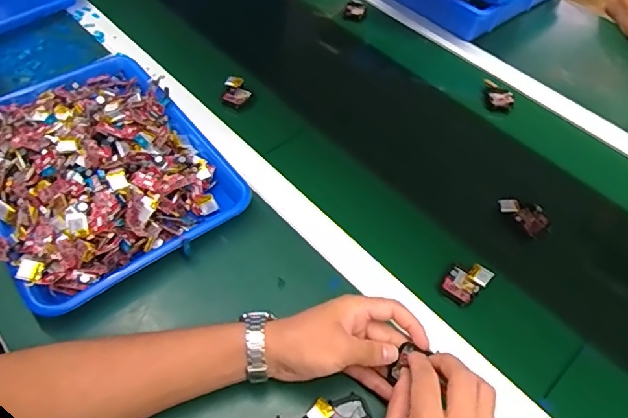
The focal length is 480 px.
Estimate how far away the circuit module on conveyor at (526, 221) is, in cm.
58.5
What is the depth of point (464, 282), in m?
0.516
